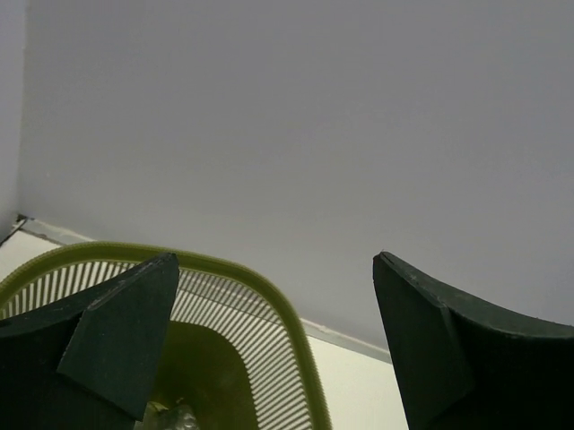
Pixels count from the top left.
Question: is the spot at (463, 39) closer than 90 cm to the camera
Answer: Yep.

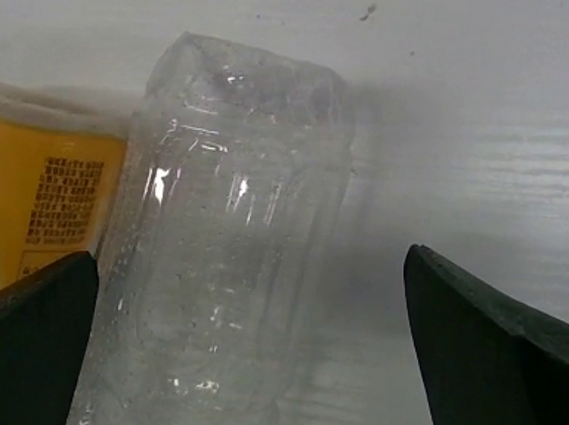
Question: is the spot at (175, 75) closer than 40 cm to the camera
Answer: Yep.

